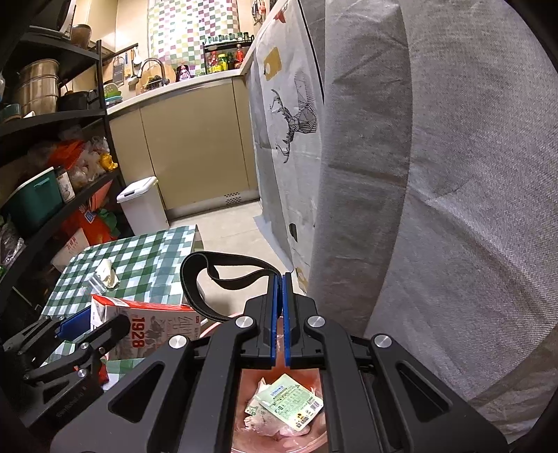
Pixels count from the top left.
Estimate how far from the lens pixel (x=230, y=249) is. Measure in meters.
0.971 m
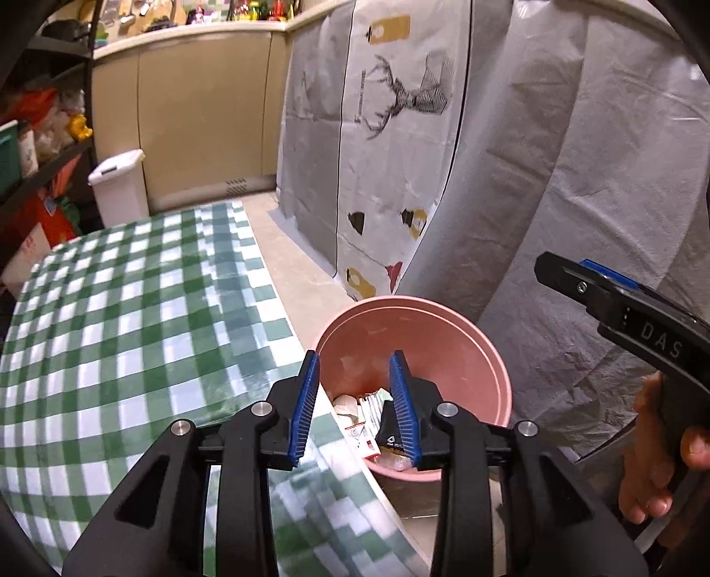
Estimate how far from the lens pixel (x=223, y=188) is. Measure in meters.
1.090 m
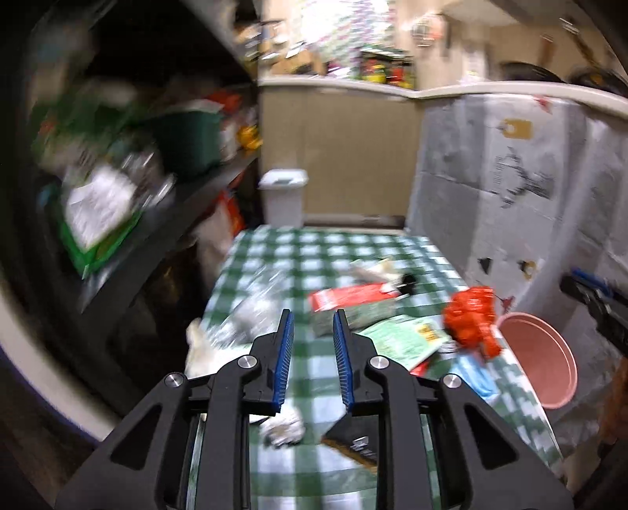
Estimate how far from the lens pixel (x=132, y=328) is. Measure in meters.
0.339 m
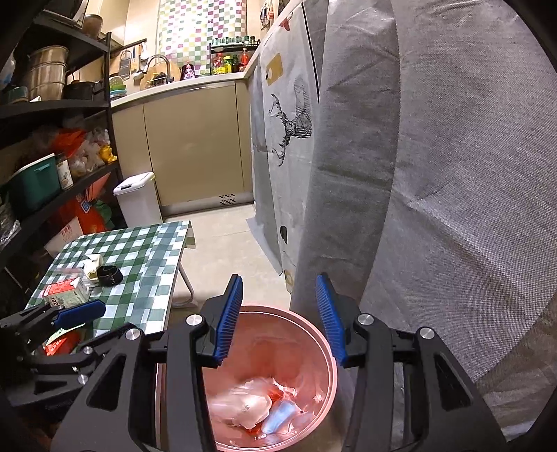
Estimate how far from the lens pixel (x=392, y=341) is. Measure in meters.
0.062 m
